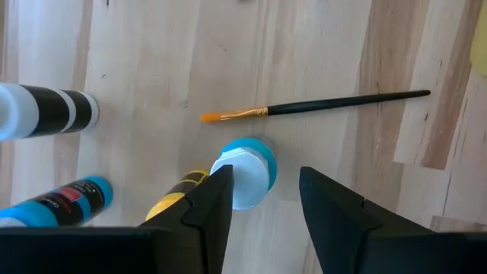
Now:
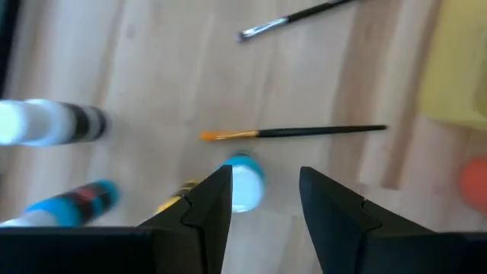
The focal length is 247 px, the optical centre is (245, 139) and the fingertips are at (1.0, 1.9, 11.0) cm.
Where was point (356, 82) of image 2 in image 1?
[388, 39]
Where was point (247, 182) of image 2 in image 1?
[255, 171]
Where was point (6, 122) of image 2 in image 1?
out of view
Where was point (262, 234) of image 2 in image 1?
[278, 227]
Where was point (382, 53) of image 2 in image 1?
out of view
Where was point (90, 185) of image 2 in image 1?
[78, 182]
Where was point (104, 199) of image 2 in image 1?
[94, 198]
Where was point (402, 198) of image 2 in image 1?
[451, 179]
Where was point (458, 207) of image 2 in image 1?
out of view
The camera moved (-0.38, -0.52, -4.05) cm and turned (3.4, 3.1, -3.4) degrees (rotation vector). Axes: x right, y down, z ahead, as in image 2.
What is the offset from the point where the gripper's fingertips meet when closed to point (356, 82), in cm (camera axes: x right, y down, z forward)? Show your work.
Same point in image 1: (388, 39)
Lens distortion: small
Without the rotation = (388, 39) rotated by (-3.4, -3.1, 3.4) degrees = (373, 66)
Disparity in x = 373 − 356 = 17 px
Pixels from centre = 373 − 245 = 128 px
Depth = (focal length × move right − pixels from centre × move ahead) ÷ disparity = (247 × (-0.38) − 128 × (-4.05)) ÷ 17 = (-93.86 − (-518.4)) ÷ 17 = 424.54 ÷ 17 = 25.0 cm
Right of the camera = (x − centre x) × depth ÷ focal length = (356 − 245) × 25.0 ÷ 247 = 11.2 cm
Down from the camera = (y − centre y) × depth ÷ focal length = (82 − 139) × 25.0 ÷ 247 = -5.8 cm
From the fingertips = (right, down, depth) − fingertips = (11.2, -5.8, 25.0) − (1.0, 1.9, 11.0) = (10.2, -7.7, 14.0) cm
Is that point where the fingertips would close? no
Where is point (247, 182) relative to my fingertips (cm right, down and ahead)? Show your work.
Same point in image 1: (255, 171)
Lens distortion: small
Without the rotation = (255, 171) rotated by (-3.4, -3.1, 3.4) degrees = (239, 186)
Disparity in x = 239 − 247 = -8 px, too small to triangulate
Depth by eye ≈ 14.9 cm
Right of the camera = (x − centre x) × depth ÷ focal length = (247 − 245) × 14.9 ÷ 247 = 0.1 cm
Down from the camera = (y − centre y) × depth ÷ focal length = (182 − 139) × 14.9 ÷ 247 = 2.6 cm
From the fingertips = (right, down, depth) − fingertips = (0.1, 2.6, 14.9) − (1.0, 1.9, 11.0) = (-0.9, 0.7, 3.9) cm
Is that point where the fingertips would close? no
